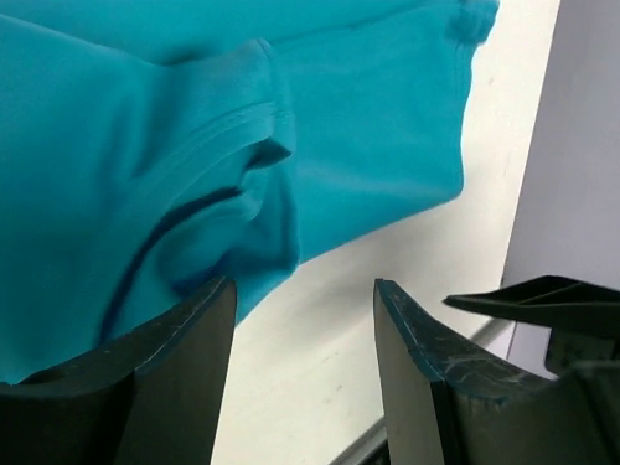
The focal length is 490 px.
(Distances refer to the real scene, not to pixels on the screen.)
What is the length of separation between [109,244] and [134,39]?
0.294 feet

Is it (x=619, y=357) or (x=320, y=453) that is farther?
(x=320, y=453)

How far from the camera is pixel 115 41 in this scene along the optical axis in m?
0.202

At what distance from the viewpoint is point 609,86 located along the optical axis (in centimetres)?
55.8

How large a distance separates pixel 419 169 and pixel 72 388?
35.2cm

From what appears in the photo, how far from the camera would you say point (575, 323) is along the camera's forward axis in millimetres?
247

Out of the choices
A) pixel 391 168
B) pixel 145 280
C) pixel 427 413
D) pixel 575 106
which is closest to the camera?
pixel 427 413

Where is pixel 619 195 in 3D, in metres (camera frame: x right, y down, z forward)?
(0.386, -0.047, 0.594)

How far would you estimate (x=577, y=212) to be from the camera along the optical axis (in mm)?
639

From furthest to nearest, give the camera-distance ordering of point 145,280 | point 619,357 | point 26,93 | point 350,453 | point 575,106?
point 575,106 > point 350,453 > point 619,357 > point 145,280 > point 26,93

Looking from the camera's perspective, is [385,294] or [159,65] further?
[159,65]

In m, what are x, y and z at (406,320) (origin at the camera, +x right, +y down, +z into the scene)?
(0.021, 0.019, 0.105)

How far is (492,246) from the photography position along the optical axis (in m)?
0.607

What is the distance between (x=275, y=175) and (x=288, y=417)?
0.822 feet

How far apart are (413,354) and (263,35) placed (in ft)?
0.690

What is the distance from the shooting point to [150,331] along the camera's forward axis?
3.96 inches

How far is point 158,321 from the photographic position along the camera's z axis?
0.106 m

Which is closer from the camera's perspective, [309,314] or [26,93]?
[26,93]

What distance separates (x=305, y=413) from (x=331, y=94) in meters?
0.285

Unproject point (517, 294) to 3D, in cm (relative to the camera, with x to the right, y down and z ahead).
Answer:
(12.5, 3.7, 28.8)

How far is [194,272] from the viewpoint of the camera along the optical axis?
0.712 feet

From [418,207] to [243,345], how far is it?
0.185 meters

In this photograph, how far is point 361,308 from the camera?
0.438 metres
